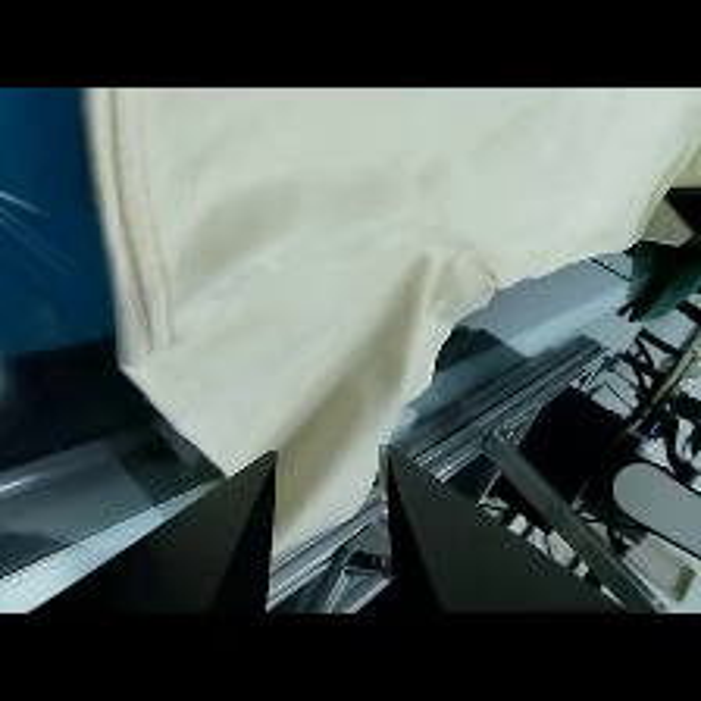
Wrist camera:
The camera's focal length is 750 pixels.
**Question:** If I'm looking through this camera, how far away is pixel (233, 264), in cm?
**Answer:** Depth: 25.6 centimeters.

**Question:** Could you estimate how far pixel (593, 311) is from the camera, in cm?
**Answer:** The depth is 73.4 centimeters.

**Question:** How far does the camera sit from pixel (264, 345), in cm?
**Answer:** 29.5 centimeters.

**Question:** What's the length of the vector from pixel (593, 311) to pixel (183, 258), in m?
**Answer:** Approximately 0.585 meters.

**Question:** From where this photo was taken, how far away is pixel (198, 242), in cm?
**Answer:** I'd estimate 23.9 centimeters.

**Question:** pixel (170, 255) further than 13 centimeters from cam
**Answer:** Yes

